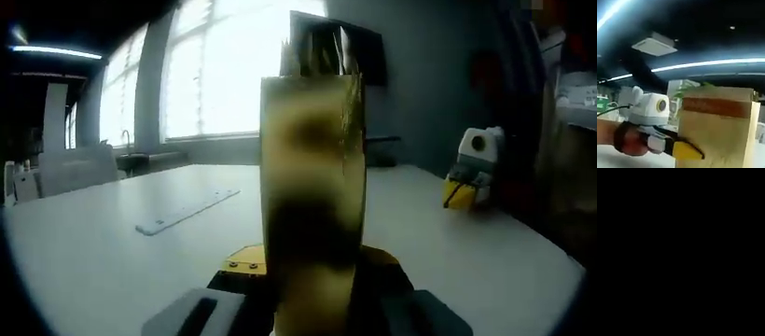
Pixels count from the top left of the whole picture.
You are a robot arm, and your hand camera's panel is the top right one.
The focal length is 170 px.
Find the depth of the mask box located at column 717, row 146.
about 0.24 meters

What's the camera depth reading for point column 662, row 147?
about 0.28 meters

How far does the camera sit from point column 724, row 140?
about 0.24 meters

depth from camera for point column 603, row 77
about 6.11 meters

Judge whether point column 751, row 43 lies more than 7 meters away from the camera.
no

